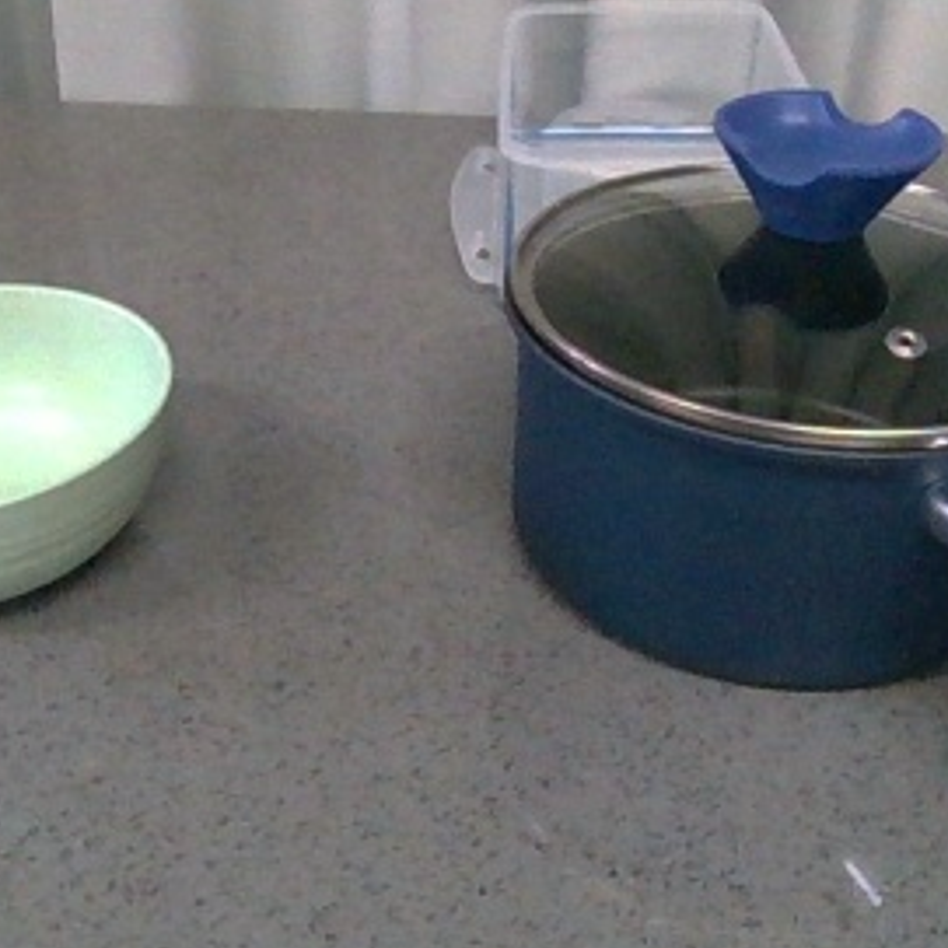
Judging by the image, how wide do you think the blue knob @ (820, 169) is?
4.8 centimeters
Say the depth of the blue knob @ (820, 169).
36.2 centimeters
